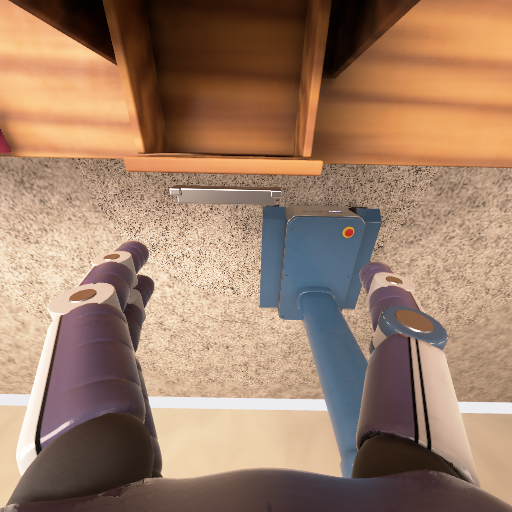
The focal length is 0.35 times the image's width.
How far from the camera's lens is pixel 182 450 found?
5.578 ft

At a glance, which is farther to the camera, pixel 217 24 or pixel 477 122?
pixel 477 122

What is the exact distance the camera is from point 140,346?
155.5 cm

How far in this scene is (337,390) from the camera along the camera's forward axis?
54.2 cm

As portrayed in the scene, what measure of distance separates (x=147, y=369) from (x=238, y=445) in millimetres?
1026

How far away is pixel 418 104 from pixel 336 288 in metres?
0.81

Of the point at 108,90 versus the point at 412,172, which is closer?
the point at 108,90

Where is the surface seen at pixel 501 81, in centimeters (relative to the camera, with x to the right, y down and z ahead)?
(28.6, -20.3, 23.4)

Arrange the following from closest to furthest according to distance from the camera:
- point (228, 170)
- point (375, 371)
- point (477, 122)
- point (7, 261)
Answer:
1. point (375, 371)
2. point (228, 170)
3. point (477, 122)
4. point (7, 261)

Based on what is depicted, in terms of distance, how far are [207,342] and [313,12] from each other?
1.67m

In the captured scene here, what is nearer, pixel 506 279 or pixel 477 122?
pixel 477 122

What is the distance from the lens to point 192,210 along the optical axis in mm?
1055

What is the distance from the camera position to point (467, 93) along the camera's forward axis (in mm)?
239

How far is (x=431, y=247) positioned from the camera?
1148mm

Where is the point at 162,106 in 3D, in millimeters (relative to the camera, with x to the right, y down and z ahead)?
(-99, -158, 212)

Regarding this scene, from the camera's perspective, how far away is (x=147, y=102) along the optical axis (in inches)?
7.28

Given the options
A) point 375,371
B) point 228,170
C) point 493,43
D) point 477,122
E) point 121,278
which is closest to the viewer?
point 375,371

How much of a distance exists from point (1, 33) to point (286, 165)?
344 millimetres

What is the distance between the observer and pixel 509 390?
1806mm

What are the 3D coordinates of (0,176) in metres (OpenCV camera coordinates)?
(-1.251, -0.389, 0.981)

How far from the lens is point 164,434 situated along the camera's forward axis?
1793mm

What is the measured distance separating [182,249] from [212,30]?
1.06 metres

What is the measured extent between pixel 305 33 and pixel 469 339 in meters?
2.20
